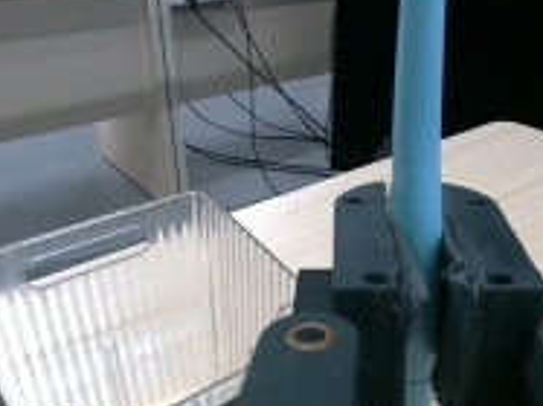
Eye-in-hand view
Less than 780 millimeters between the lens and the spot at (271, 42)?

No.

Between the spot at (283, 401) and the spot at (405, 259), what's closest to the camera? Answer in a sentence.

The spot at (283, 401) is the nearer one.

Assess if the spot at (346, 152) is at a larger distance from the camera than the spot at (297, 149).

No.

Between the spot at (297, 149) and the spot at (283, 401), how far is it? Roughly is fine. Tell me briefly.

roughly 2018 millimeters

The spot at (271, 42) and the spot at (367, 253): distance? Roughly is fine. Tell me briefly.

About 1778 millimeters, straight-line.

